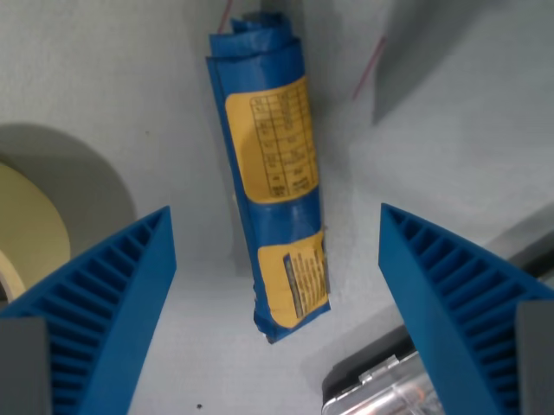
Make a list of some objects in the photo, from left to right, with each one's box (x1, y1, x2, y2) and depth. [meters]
- yellow tape roll: [0, 164, 70, 301], 0.237 m
- blue rolled plastic wrapper: [207, 13, 330, 342], 0.200 m
- clear plastic case: [322, 352, 445, 415], 0.293 m

